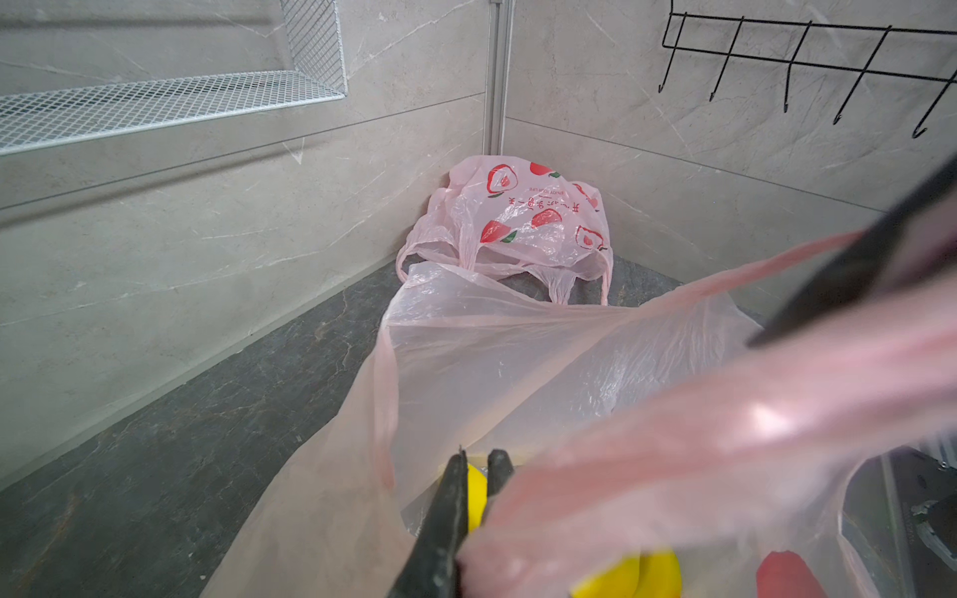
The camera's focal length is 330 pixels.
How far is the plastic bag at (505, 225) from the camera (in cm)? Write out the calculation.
True size ≈ 33.7 cm
Opposite edges: (425, 214), (609, 240)
Size in pixels = √((609 − 425)² + (240 − 214)²) = 186 px
Distance = focal length × true size ÷ size in pixels = 330 × 33.7 ÷ 186 = 59.8 cm
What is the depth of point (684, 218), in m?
0.633
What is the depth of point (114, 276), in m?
0.358
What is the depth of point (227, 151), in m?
0.397
